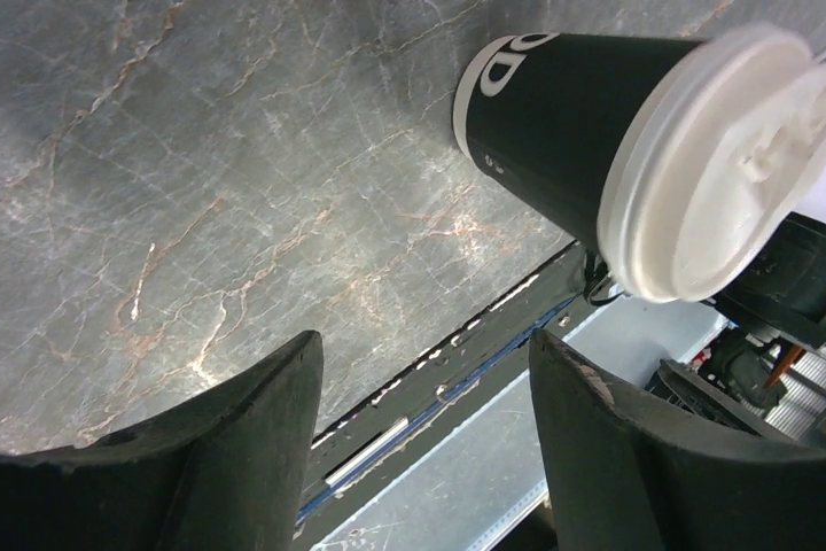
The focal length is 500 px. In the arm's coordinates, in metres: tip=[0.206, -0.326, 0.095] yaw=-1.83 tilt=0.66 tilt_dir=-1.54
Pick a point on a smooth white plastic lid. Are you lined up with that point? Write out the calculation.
Smooth white plastic lid: at (727, 144)
Spot straight below the gripper: (296, 212)
Error right in the picture ≈ 0.079 m
Error up in the picture ≈ 0.052 m
Picture right, in the arm's axes = (cos(yaw), sin(yaw)) = (cos(-1.83), sin(-1.83)) = (-0.256, -0.967)
Picture up, in the arm's axes = (-sin(yaw), cos(yaw)) = (0.967, -0.256)
Move = error right × picture right + error up × picture up = 0.079 × (-0.256, -0.967) + 0.052 × (0.967, -0.256) = (0.030, -0.090) m
Target = tip + move = (0.206, -0.326) + (0.030, -0.090) = (0.236, -0.416) m
Distance to move = √(0.030² + (-0.090)²) = 0.095 m
Lined up (within 0.02 m)? 0.095 ≥ 0.02, so no
